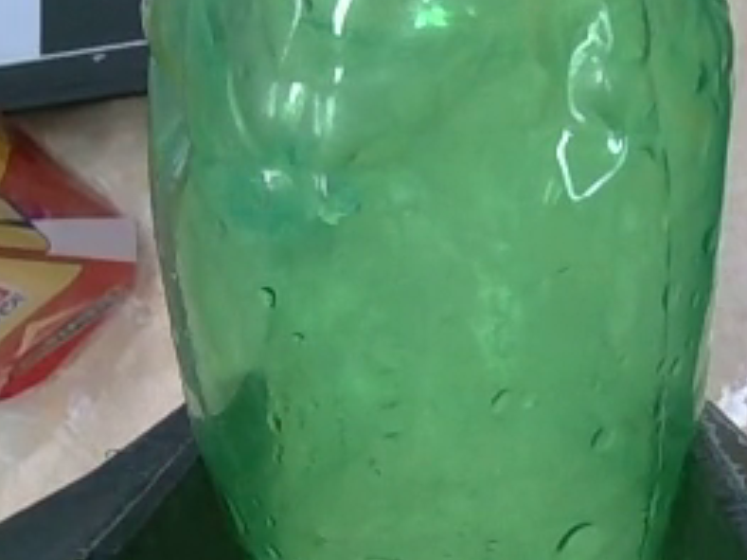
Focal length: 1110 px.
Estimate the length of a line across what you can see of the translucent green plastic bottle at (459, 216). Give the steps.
Real size ≈ 5.0 cm
Edges: (157, 216), (717, 216)
Size in the image = 717 - 157 = 560 px
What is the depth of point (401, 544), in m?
0.098
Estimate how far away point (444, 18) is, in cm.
8.4
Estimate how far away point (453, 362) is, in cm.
9.1
